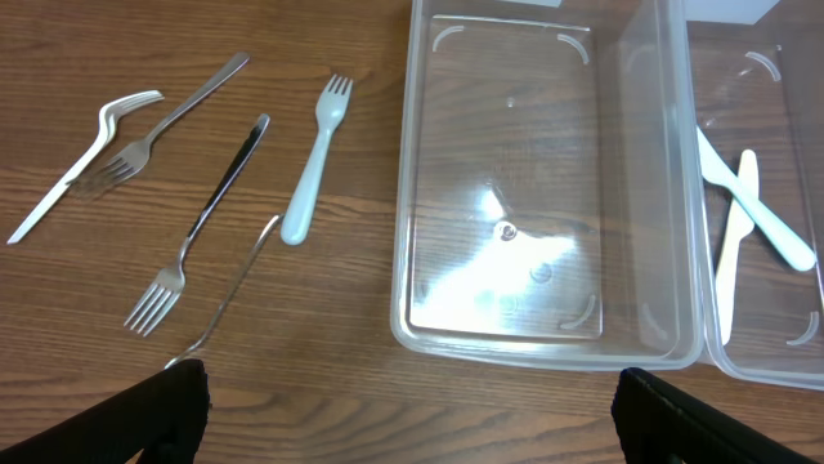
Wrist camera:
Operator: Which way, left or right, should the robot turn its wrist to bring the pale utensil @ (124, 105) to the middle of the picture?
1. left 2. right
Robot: 1. left
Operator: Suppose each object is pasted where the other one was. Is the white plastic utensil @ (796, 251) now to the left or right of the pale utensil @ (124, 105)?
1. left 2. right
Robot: 1. left
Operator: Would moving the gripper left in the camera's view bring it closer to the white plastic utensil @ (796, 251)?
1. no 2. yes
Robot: 1. no
